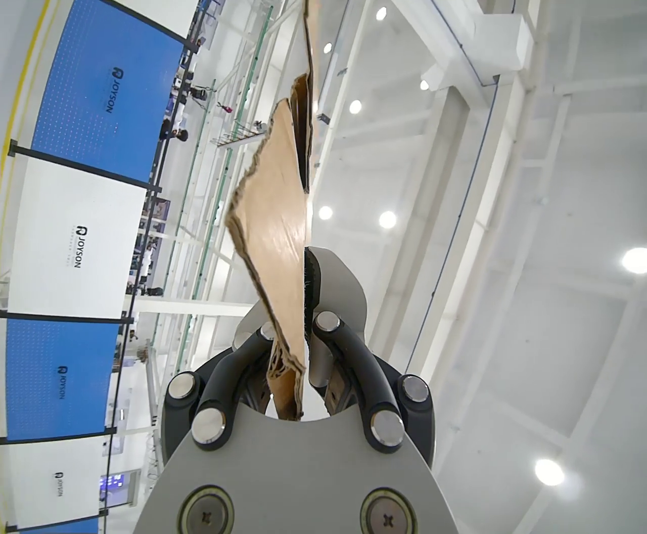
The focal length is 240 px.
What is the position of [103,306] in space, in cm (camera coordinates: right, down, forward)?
(-196.2, 37.4, 245.3)

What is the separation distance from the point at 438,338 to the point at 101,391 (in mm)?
3982

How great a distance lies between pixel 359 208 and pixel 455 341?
239.4cm

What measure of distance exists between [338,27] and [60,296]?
5.798 meters

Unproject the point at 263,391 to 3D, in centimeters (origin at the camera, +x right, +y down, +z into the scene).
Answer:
(-1.3, 4.3, 8.5)

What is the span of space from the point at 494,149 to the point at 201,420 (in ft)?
12.721

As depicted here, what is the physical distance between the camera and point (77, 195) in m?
2.133

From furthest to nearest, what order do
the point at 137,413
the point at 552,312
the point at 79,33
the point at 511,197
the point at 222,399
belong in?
the point at 137,413, the point at 511,197, the point at 552,312, the point at 79,33, the point at 222,399

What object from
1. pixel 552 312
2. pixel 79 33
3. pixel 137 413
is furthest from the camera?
pixel 137 413

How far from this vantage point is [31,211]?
2.008 m

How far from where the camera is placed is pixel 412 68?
3.402 metres

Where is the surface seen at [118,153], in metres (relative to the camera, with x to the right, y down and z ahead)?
(-1.655, -1.055, 2.185)

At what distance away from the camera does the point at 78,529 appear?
2788mm

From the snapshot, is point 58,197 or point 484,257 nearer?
point 58,197

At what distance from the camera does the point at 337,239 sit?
4131 millimetres

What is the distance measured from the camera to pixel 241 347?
8.4cm

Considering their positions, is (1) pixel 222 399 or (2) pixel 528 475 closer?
(1) pixel 222 399

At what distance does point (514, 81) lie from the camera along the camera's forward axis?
8.484ft

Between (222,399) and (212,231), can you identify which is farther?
(212,231)

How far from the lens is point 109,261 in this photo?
2.382 m

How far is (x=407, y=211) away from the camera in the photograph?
327.5cm

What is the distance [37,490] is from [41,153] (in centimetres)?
357.2

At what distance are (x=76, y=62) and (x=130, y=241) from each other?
5.199 ft
